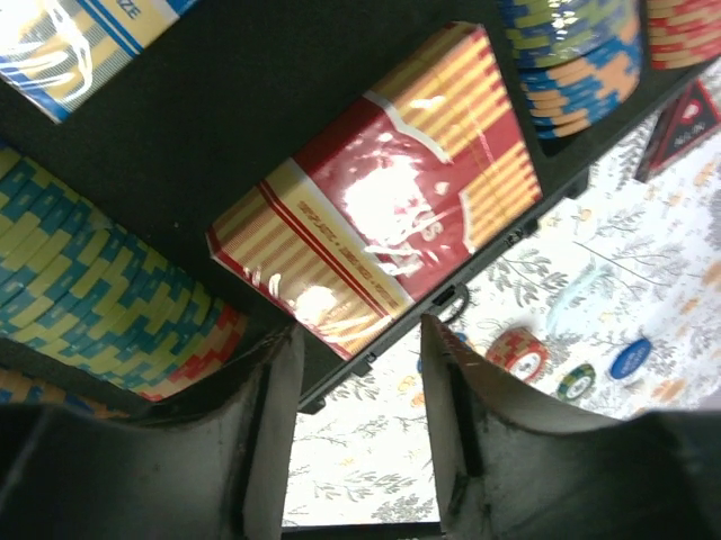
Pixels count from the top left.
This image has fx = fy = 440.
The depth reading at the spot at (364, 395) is 27.9 centimetres.
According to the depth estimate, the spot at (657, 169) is 27.0 centimetres from the camera.
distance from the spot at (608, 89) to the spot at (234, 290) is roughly 13.0 centimetres
